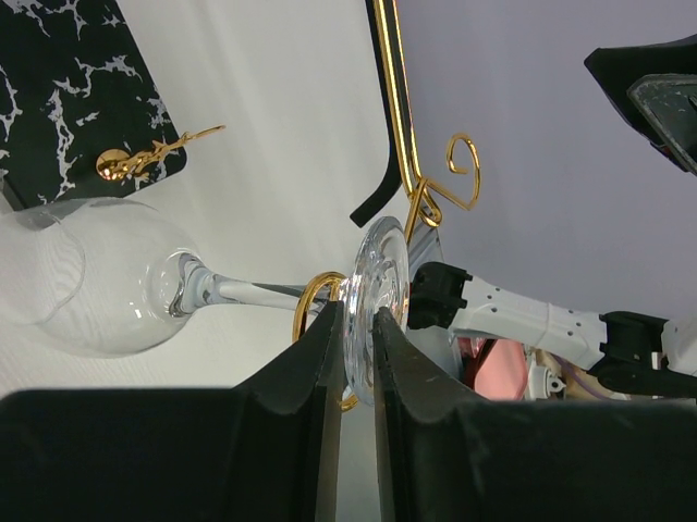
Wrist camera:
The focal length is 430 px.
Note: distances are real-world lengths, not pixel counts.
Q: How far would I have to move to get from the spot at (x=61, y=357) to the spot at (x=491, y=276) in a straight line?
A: about 791 millimeters
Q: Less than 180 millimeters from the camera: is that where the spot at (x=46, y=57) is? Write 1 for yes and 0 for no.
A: 0
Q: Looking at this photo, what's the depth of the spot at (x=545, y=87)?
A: about 693 millimeters
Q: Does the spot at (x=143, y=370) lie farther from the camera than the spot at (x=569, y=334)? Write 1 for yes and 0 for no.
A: 0
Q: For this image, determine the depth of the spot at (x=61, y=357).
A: about 307 millimeters
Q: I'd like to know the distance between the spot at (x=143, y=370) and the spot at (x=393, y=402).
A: about 350 millimeters
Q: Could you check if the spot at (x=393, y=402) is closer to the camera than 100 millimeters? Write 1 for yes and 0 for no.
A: 1
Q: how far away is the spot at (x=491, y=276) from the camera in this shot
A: about 912 millimeters
